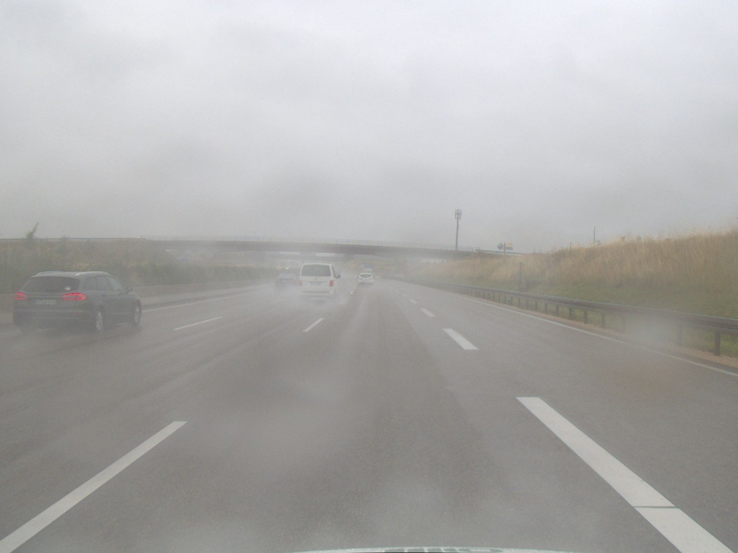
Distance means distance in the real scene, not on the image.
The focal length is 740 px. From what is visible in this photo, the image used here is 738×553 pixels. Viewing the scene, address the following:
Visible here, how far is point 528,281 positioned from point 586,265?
10007 millimetres

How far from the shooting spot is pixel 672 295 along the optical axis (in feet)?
90.0

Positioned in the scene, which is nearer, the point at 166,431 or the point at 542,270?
the point at 166,431

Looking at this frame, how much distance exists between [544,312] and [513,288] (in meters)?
27.1

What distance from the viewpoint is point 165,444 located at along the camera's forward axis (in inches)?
267

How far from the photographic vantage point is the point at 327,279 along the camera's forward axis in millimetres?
36939

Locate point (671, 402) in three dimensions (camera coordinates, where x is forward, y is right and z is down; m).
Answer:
(8.87, 3.67, 1.45)

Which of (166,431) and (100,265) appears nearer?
(166,431)

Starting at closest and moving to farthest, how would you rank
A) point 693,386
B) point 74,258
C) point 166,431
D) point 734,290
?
point 166,431
point 693,386
point 734,290
point 74,258

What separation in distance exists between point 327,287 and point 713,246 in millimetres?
17740

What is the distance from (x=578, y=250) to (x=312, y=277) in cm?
2311

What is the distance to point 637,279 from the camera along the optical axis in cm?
3308

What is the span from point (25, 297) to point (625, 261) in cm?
2957

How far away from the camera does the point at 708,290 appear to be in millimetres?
25481

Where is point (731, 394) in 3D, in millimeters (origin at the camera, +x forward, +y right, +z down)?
(9445, 4701, 1459)

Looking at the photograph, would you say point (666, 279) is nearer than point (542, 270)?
Yes

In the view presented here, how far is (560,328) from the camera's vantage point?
69.8ft

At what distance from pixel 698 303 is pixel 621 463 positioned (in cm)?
2078

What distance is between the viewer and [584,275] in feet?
137

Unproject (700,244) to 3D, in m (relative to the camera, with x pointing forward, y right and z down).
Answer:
(30.65, 13.94, -1.28)

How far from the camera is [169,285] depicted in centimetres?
3804

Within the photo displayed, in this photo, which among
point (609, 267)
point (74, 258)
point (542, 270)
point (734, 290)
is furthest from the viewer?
point (542, 270)

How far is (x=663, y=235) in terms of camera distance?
3635 centimetres
